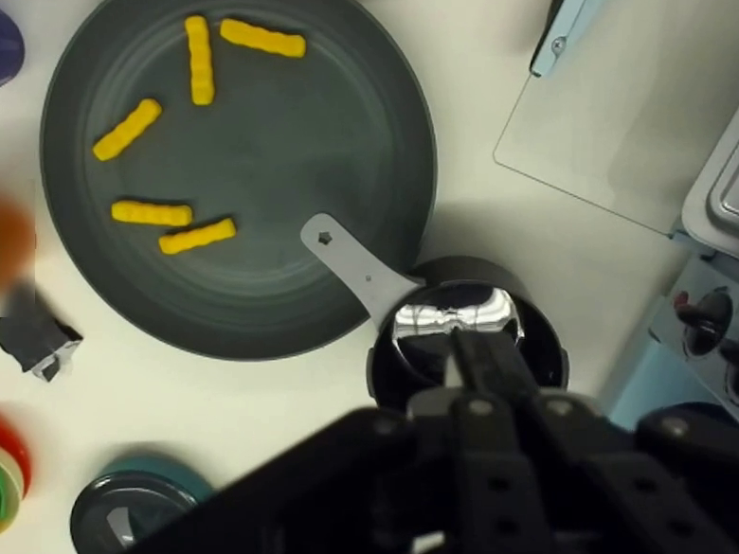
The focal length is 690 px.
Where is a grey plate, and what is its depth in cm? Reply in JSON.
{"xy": [279, 154], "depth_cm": 46.2}
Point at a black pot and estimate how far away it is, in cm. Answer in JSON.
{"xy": [463, 272], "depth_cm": 43.6}
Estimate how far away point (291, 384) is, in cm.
51.9
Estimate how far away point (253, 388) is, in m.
0.522
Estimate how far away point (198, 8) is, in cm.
43.4
